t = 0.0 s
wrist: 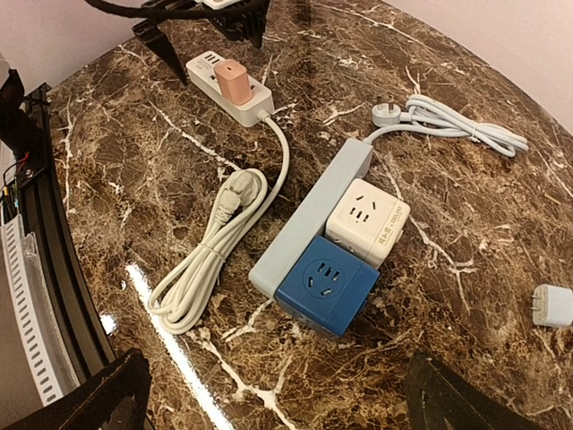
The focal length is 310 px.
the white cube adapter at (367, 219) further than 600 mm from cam no
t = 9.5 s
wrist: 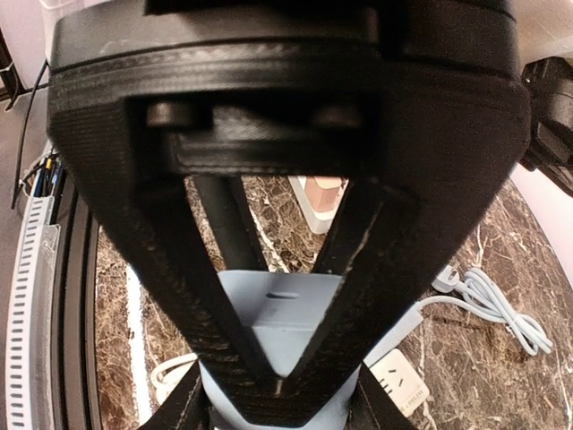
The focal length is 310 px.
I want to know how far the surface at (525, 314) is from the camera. Estimated at 325 mm.
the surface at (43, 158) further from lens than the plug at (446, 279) yes
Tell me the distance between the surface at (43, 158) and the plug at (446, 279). Approximately 613 mm.
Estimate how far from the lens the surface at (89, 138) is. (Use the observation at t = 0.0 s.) The surface at (89, 138) sits about 402 mm away.
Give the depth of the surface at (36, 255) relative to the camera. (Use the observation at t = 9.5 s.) The surface at (36, 255) sits about 305 mm away.
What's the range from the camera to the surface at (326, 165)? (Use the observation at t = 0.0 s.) I'd say 340 mm.
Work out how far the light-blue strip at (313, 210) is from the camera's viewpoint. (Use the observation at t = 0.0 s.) Maybe 258 mm.
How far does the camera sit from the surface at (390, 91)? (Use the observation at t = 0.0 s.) Somewhere near 388 mm.
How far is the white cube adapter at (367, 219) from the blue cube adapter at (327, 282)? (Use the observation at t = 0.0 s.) Looks like 63 mm.
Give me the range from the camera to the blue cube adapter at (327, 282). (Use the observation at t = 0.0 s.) It's roughly 221 mm from the lens.
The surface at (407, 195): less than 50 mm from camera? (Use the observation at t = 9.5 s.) yes
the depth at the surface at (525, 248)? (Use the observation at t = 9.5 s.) Approximately 390 mm.
